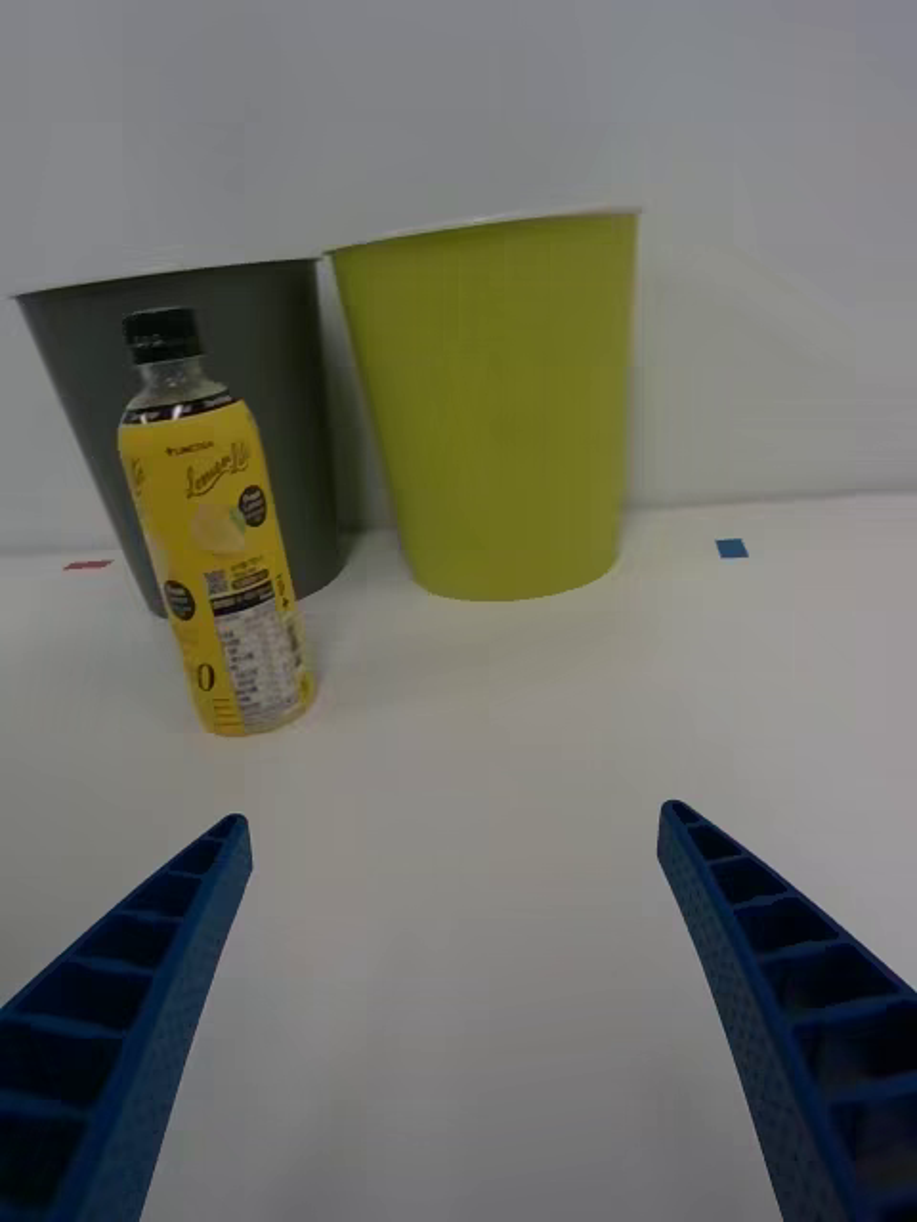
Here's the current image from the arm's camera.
Sanity check: how long is the bottle really in cm?
I'd say 20.4 cm.
Give me the width of the bottle, please. Report lengths in cm.
I'd put it at 6.1 cm.
How far into the scene is the bottle, counting from the camera in cm?
Somewhere near 32.8 cm.
